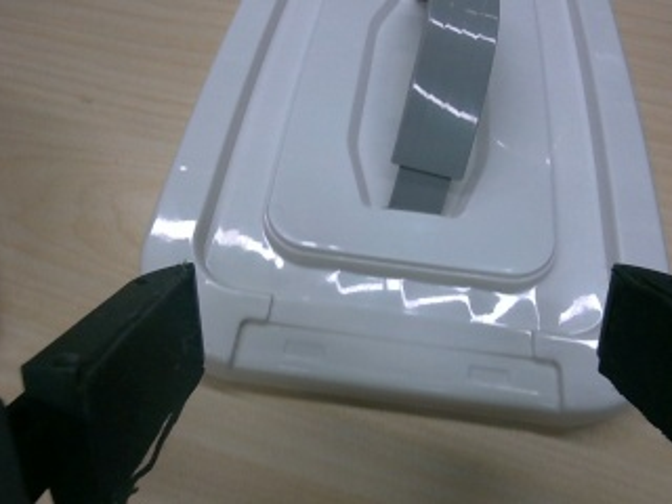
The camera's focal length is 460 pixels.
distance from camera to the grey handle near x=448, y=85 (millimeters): 143
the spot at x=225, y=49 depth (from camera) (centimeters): 19.4
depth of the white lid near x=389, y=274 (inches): 5.8
